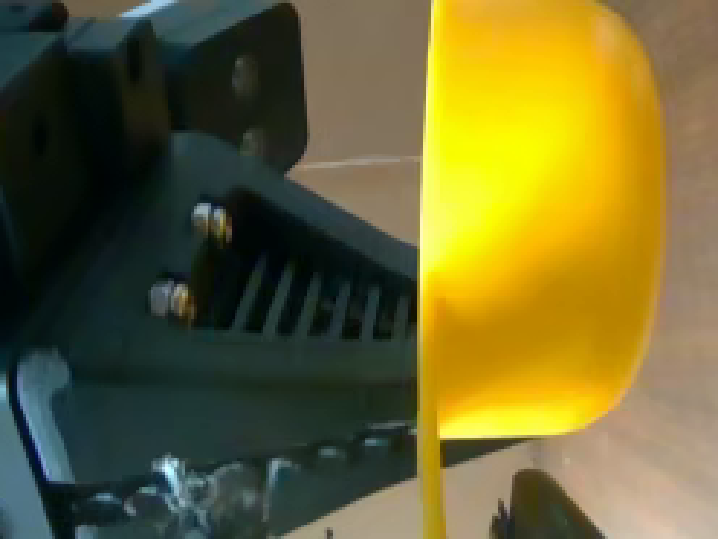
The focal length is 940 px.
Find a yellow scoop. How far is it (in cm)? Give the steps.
Location: (545, 120)
Opposite edges: (421, 334), (647, 334)
Span in pixels = 647 - 421 = 226 px
Actual span ≈ 2.7 cm
Distance = focal length * actual span / span in pixels = 940 * 2.7 / 226 = 11.2 cm
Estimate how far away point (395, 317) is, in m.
0.15
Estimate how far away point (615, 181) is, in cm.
10.8
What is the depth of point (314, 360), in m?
0.13
